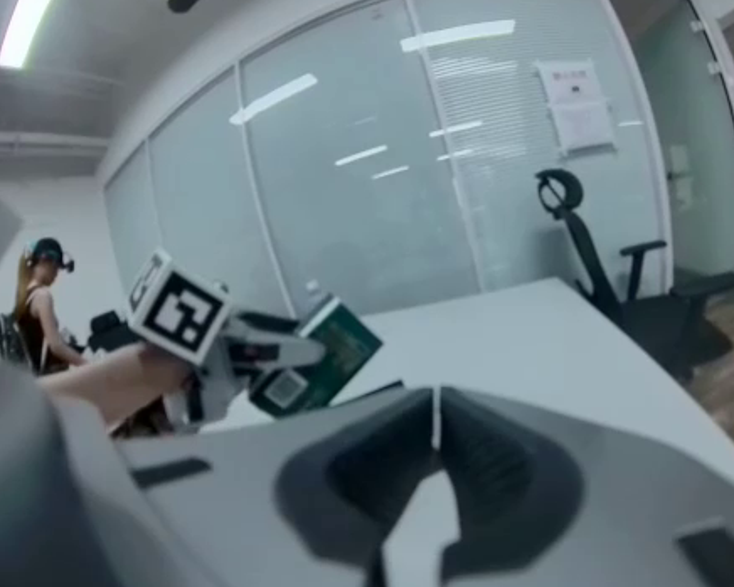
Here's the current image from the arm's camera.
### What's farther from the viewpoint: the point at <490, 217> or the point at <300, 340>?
The point at <490, 217>.

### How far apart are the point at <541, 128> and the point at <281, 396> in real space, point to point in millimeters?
Approximately 1345 mm.

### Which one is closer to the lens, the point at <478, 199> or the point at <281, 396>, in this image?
The point at <281, 396>.

